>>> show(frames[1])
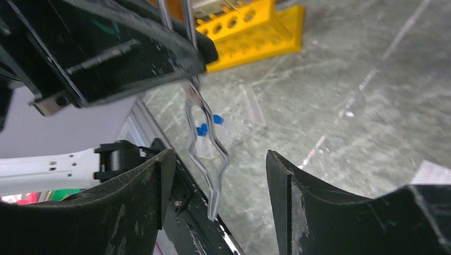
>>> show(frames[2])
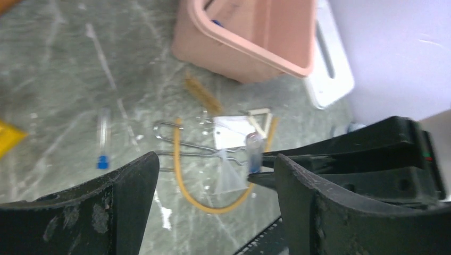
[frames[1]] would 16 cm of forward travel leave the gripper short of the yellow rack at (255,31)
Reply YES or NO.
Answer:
YES
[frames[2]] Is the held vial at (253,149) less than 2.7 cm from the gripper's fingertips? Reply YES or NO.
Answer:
NO
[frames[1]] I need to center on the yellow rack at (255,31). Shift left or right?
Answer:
right
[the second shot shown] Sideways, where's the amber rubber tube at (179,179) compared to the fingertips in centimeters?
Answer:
6.6 cm to the left
